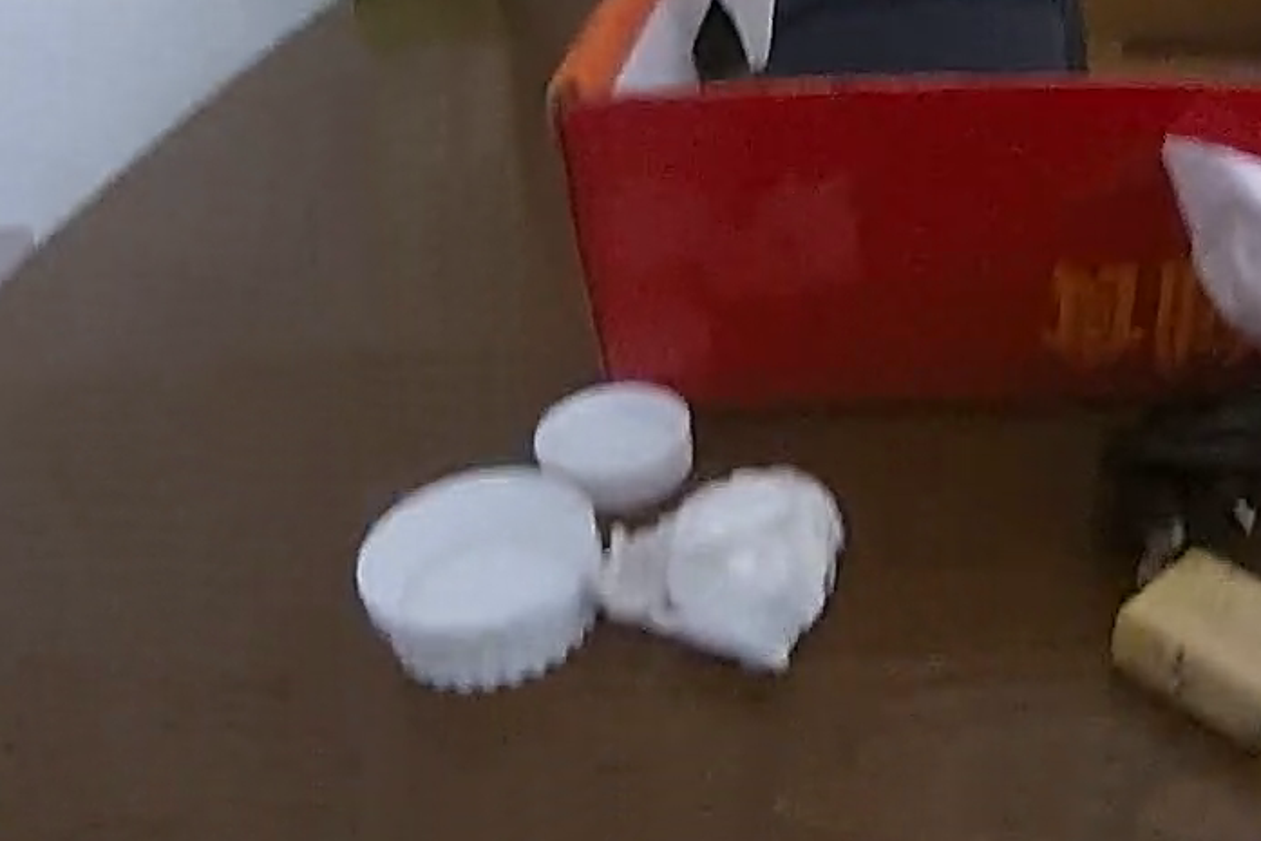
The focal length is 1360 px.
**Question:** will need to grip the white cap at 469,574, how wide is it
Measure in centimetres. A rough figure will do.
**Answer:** Approx. 4 cm

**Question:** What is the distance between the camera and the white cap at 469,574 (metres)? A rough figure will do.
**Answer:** Approx. 0.22 m

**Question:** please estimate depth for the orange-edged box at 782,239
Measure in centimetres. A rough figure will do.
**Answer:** Approx. 24 cm

